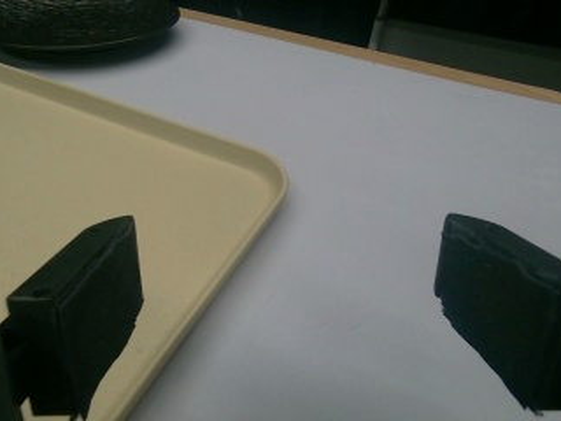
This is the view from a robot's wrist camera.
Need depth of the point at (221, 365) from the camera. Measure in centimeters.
14.4 centimeters.
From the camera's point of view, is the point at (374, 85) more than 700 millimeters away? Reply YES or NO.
NO.
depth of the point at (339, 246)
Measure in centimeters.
19.9 centimeters.
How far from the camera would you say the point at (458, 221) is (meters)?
0.092 meters.
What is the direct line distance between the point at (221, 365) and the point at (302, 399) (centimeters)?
3.2 centimeters.
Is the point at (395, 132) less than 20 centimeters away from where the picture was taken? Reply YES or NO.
NO.
